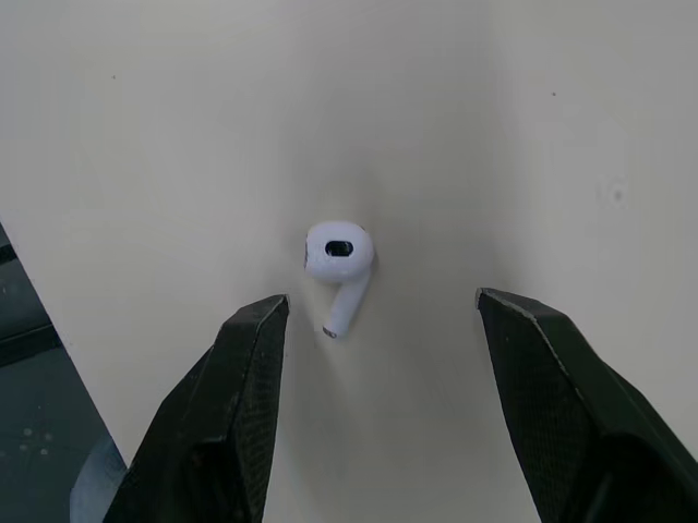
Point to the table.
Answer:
(164, 110)

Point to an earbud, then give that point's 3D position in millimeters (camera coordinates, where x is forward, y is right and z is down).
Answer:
[339, 270], at (106, -3, 1)

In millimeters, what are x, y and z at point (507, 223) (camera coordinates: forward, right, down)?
(111, 41, -11)

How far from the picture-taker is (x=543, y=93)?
105 mm

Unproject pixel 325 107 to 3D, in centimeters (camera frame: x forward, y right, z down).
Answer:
(10.3, -0.6, -3.8)

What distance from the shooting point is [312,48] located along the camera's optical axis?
0.10 metres

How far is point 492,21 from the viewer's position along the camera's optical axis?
10.1 cm

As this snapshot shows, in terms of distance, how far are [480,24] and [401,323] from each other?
0.08 m

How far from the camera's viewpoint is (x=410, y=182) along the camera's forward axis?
0.11 metres

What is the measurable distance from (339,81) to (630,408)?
89 millimetres

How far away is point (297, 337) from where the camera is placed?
0.11 metres

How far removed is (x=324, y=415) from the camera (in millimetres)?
119

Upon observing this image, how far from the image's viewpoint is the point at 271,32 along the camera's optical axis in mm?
100

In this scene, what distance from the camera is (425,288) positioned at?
4.41 inches
